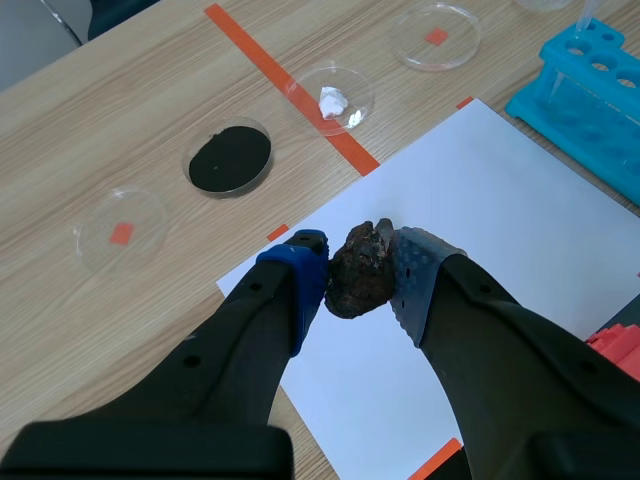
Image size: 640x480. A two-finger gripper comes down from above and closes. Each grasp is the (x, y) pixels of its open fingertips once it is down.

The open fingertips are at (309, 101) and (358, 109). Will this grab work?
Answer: Yes

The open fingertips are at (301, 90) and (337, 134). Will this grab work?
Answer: No

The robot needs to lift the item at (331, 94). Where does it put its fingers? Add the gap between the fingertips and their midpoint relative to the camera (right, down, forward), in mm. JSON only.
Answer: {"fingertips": [[310, 107], [357, 104]], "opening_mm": 47, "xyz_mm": [10, -140, 389]}

